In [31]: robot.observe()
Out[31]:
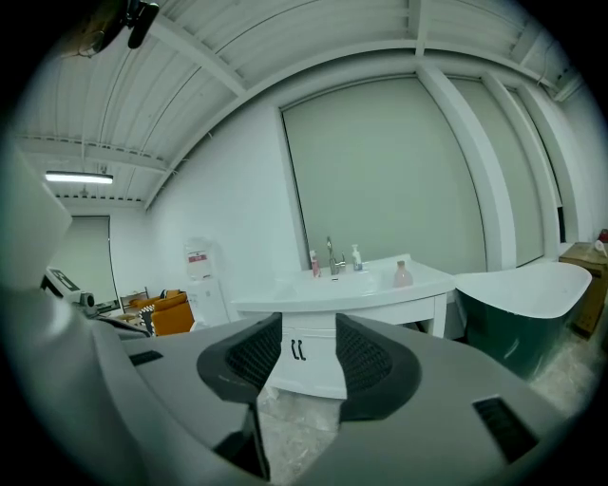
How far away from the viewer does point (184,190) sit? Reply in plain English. Point (184,190) sits about 1670 mm away.
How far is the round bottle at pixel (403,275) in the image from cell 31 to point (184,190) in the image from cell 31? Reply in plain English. Straight line: 2609 mm.
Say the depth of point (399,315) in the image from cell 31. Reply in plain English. Estimated at 429 mm.
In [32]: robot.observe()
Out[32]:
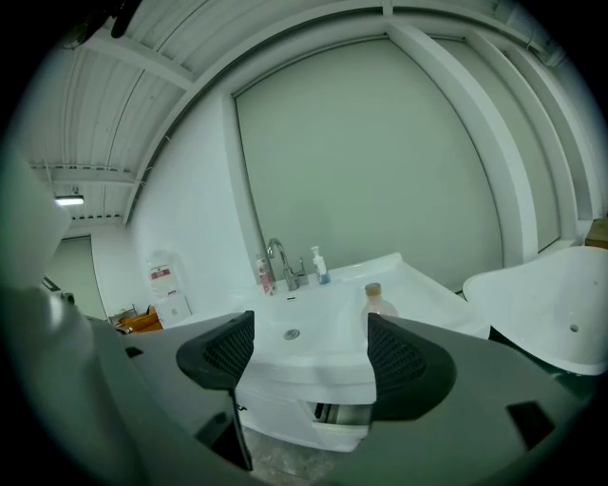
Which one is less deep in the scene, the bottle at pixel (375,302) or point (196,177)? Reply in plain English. The bottle at pixel (375,302), by the look of it.
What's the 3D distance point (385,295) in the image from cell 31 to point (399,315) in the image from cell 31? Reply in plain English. roughly 100 mm
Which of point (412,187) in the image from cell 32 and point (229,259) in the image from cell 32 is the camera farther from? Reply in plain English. Point (229,259) in the image from cell 32 sits farther back.
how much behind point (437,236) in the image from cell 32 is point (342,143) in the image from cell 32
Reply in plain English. My estimate is 124 mm.
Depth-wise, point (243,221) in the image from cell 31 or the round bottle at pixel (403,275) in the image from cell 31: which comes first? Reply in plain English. It's the round bottle at pixel (403,275) in the image from cell 31.
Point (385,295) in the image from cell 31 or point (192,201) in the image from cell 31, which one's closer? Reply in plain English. Point (385,295) in the image from cell 31 is nearer.
